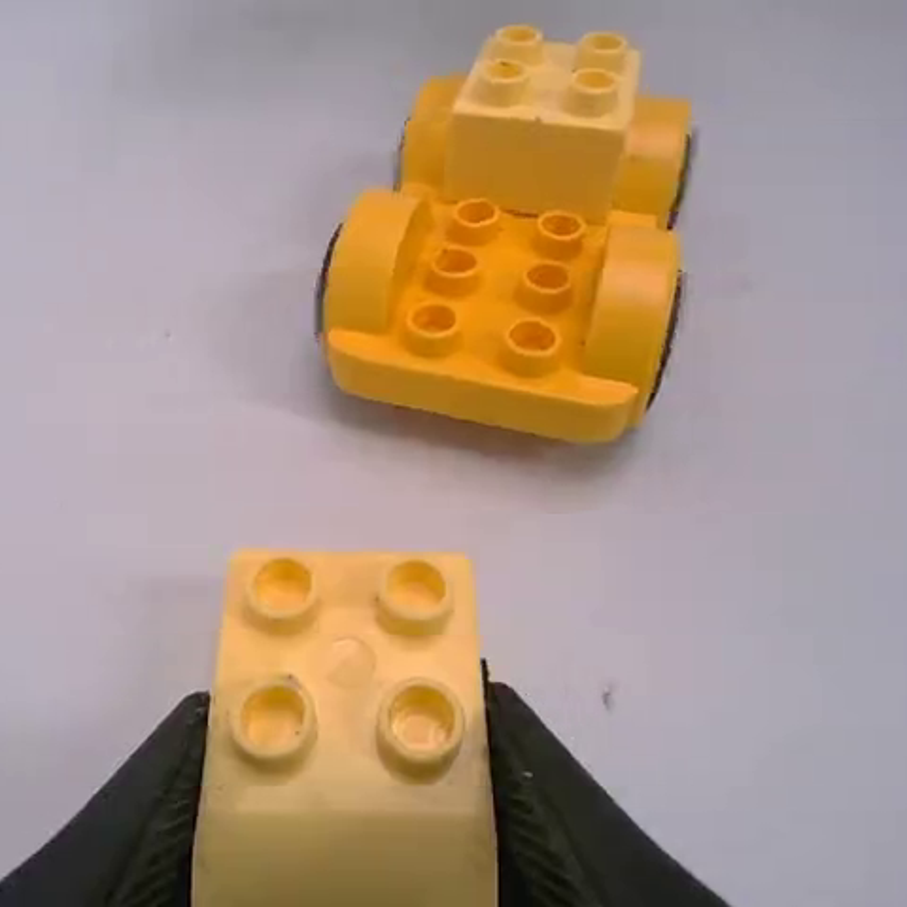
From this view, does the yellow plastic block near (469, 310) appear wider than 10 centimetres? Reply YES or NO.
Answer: NO
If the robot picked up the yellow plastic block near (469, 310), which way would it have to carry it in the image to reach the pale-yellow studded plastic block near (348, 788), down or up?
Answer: down
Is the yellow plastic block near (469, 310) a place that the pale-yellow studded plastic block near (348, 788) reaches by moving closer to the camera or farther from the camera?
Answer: farther
